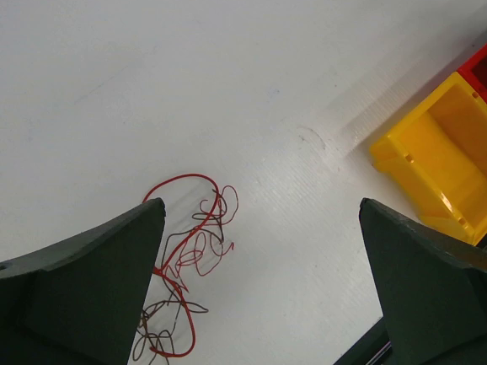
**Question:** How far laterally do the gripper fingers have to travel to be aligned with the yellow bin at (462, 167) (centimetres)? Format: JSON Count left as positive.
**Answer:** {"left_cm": -26.2}

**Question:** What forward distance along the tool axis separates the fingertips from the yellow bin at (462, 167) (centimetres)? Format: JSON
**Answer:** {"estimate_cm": 19.4}

